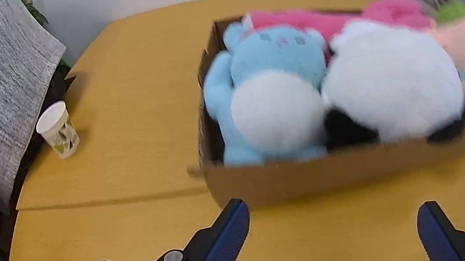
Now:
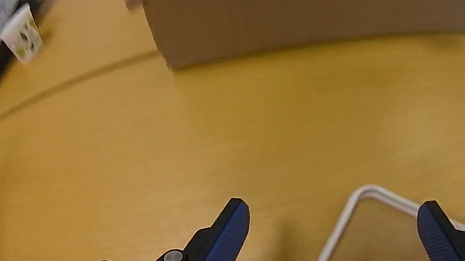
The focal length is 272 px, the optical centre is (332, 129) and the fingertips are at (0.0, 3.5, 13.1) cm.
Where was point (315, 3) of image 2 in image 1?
[342, 170]
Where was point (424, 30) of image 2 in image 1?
[431, 161]
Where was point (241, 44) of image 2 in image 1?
[281, 196]
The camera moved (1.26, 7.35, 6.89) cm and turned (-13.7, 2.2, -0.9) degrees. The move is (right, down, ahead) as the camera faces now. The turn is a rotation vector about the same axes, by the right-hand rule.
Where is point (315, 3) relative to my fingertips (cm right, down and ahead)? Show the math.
Match in image 1: (342, 170)
Lens distortion: too large to triangulate
Estimated depth ≈ 19.1 cm
Right of the camera ≈ -1.3 cm
Down from the camera ≈ -9.6 cm
Offset = (right, down, depth) - fingertips = (-1.3, -9.6, 19.1) - (0.0, 3.5, 13.1) = (-1.3, -13.1, 6.0) cm
Would the fingertips close on that exact spot? no
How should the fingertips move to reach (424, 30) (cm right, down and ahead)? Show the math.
Match in image 1: (431, 161)
Lens distortion: too large to triangulate
Estimated depth ≈ 26.6 cm
Right of the camera ≈ 9.9 cm
Down from the camera ≈ -10.6 cm
Offset = (right, down, depth) - fingertips = (9.9, -10.6, 26.6) - (0.0, 3.5, 13.1) = (9.9, -14.1, 13.5) cm
Would the fingertips close on that exact spot? no
